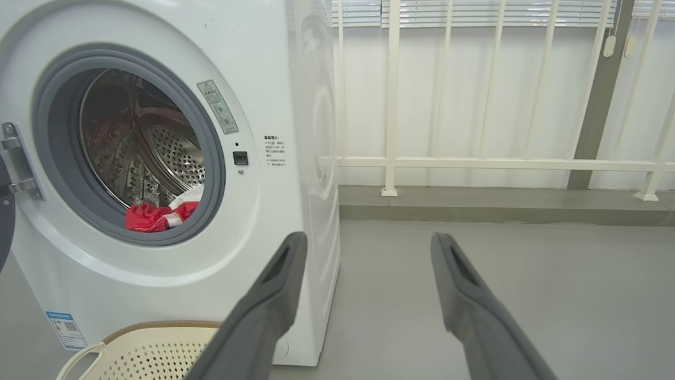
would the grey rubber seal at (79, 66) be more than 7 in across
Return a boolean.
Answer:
true
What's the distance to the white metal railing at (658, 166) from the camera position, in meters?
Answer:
1.243 m
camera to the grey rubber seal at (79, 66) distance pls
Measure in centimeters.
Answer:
46.0 cm
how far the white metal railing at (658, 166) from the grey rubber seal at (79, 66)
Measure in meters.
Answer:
1.834 m
